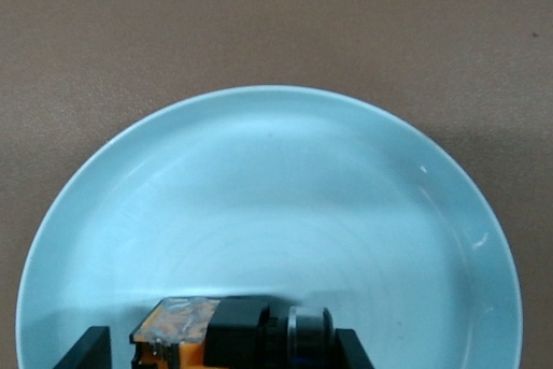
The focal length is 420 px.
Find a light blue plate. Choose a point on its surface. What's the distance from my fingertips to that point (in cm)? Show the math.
Where the fingertips would meet: pixel (221, 354), depth ≈ 16.4 cm
Light blue plate: pixel (300, 195), depth ≈ 15.8 cm
Ahead = object depth − fingertip depth = 15.8 − 16.4 = -0.6 cm
Right of the fingertips ≈ 3.0 cm
Down from the fingertips ≈ -6.3 cm
Total distance = √(ahead² + right² + down²) = √((-0.6)² + 3.0² + (-6.3)²) = 7.0 cm
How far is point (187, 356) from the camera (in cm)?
13.2
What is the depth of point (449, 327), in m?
0.164
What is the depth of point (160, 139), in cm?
14.9
